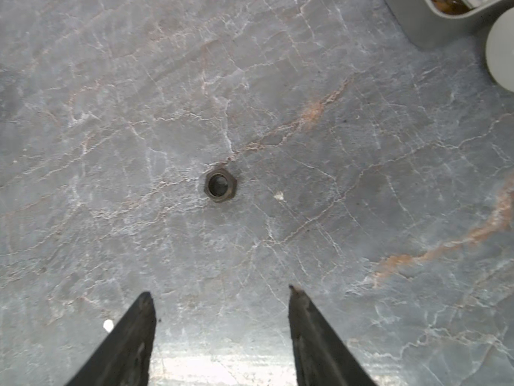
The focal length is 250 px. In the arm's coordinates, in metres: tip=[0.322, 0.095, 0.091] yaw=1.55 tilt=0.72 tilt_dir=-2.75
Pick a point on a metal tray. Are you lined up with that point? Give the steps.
Metal tray: pixel (415, 4)
Going straight down, the gripper lands at: (258, 264)
Gap right in the image: about 0.100 m
Gap up in the image: about 0.142 m
Image right, in the arm's axes = (cos(yaw), sin(yaw)) = (cos(1.55), sin(1.55)) = (0.021, 1.000)
Image up, in the arm's axes = (-sin(yaw), cos(yaw)) = (-1.000, 0.021)
Move = gap right * image right + gap up * image up = 0.100 * (0.021, 1.000) + 0.142 * (-1.000, 0.021) = (-0.140, 0.103) m
Target = tip + move = (0.322, 0.095) + (-0.140, 0.103) = (0.182, 0.198) m
Length of the move = sqrt((-0.140)^2 + 0.103^2) = 0.174 m
Lined up (within 0.02 m)? 0.174 >= 0.02, so no
